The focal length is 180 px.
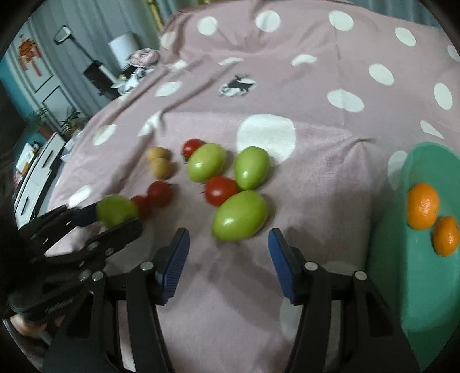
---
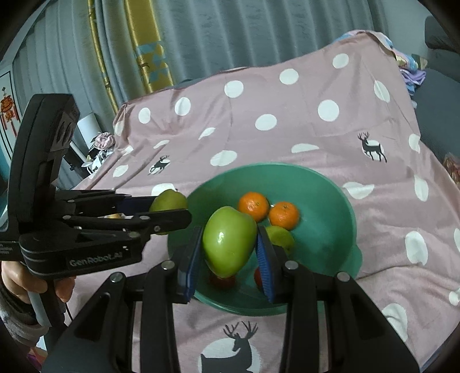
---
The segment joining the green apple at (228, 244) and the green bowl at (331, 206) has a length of 0.159 metres.
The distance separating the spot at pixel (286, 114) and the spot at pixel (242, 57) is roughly 0.612 metres.
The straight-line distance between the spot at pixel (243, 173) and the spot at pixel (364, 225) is 0.209 metres.
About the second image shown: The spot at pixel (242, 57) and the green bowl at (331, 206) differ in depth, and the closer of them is the green bowl at (331, 206).
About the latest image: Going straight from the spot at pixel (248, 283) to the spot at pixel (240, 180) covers 0.150 metres.
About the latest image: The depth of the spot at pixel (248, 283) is 0.192 metres.
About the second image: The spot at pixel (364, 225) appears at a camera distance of 0.211 metres.
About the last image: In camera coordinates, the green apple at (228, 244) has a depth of 0.097 metres.
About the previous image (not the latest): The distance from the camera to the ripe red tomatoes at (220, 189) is 0.160 metres.
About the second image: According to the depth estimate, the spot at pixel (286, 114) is 0.499 metres from the camera.
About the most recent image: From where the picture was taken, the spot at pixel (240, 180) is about 0.268 metres away.
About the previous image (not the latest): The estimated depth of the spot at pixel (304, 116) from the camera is 0.216 metres.
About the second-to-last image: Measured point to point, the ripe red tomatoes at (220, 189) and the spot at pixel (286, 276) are 0.100 metres apart.
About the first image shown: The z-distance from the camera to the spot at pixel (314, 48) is 0.301 metres.
